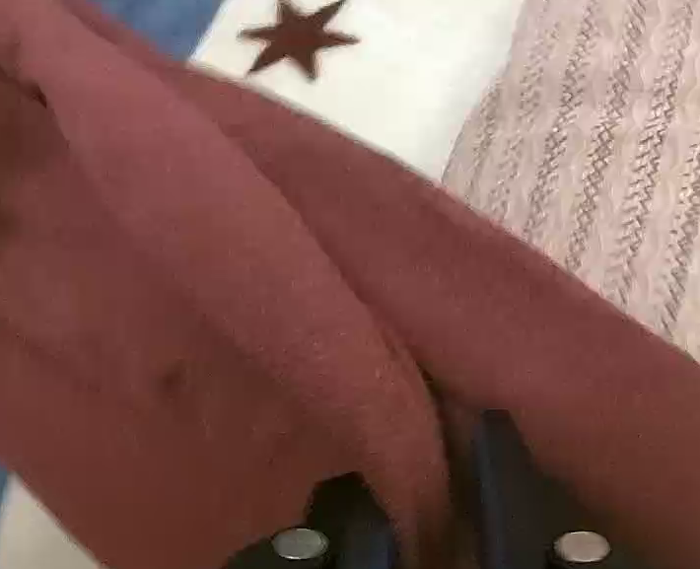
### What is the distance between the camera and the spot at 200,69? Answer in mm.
Approximately 183mm

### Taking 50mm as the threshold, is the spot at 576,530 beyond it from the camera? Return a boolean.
True

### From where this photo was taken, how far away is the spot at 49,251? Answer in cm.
Approximately 17.8cm

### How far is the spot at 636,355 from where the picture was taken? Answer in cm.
Approximately 10.8cm

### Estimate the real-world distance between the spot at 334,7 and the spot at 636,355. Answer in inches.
Approximately 6.0in

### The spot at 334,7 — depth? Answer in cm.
Approximately 19.5cm

